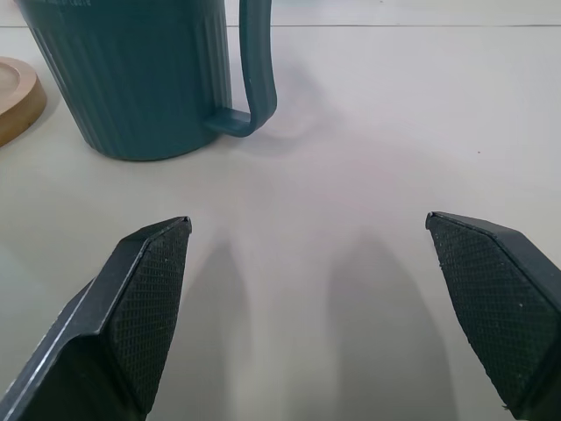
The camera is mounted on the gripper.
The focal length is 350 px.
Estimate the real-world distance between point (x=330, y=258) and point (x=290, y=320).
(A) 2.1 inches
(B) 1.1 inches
B

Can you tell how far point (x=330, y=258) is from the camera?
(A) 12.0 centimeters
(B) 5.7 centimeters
A

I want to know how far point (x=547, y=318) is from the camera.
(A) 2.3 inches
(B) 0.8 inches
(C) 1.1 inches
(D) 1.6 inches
A

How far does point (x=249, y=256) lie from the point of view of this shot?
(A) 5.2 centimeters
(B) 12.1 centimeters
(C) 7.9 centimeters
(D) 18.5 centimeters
B

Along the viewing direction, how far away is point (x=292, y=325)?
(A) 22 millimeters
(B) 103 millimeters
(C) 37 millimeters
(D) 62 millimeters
B

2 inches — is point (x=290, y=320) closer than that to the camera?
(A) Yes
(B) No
B

